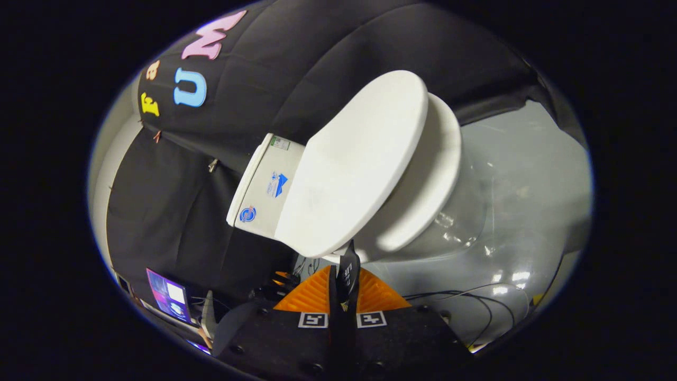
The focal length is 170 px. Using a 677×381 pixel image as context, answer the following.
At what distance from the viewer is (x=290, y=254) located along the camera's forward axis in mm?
1315

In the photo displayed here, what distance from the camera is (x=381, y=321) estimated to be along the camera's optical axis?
0.197 feet

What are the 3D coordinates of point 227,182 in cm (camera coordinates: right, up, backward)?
(-86.2, 12.5, -110.0)

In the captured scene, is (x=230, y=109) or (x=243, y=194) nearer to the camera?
(x=243, y=194)

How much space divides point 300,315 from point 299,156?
562 mm

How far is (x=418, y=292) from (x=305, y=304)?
0.584 metres

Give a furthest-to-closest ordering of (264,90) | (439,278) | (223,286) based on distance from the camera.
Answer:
1. (223,286)
2. (264,90)
3. (439,278)

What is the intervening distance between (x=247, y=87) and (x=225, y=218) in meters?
0.985

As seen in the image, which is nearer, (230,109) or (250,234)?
(230,109)

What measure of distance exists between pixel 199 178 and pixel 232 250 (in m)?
0.665

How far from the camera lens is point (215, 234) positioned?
95.4 centimetres

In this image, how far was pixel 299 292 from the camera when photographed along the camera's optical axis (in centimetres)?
9.4

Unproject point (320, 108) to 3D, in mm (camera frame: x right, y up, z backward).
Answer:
(-89, 417, -624)

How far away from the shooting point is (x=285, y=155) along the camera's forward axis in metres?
0.544

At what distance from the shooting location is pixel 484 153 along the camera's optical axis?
1.382 ft

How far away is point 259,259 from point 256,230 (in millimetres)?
874

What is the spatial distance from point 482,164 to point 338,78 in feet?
1.945

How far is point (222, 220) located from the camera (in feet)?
3.329

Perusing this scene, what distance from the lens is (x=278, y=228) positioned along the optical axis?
1.511 feet

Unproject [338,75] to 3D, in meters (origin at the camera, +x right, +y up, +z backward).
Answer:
(-0.014, 0.481, -0.455)

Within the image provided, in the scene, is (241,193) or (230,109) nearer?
(241,193)

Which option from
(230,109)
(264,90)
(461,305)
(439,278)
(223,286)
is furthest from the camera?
(223,286)

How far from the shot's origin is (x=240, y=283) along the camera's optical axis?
97.8 centimetres
